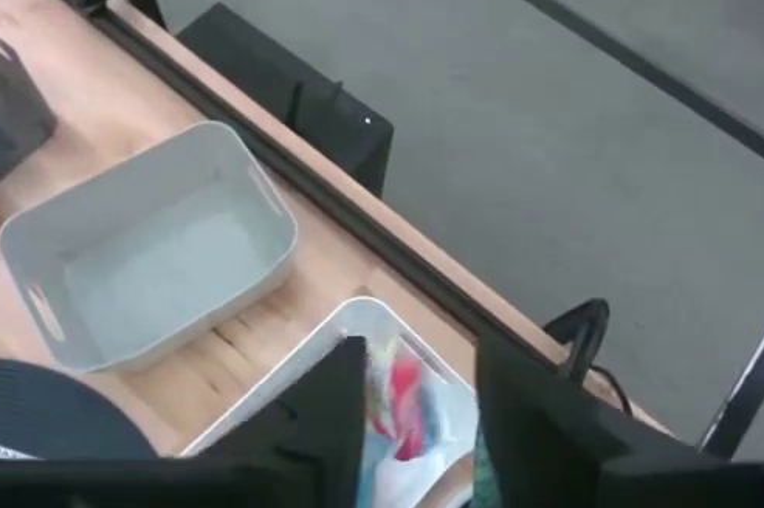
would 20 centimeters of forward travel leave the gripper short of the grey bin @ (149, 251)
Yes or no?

Yes

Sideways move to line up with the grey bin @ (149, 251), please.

I need to move sideways to line up with the grey bin @ (149, 251), and the move is 21.4 centimeters left.

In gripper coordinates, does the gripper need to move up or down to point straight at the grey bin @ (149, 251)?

In the end effector's frame, the vertical direction toward the grey bin @ (149, 251) is down.

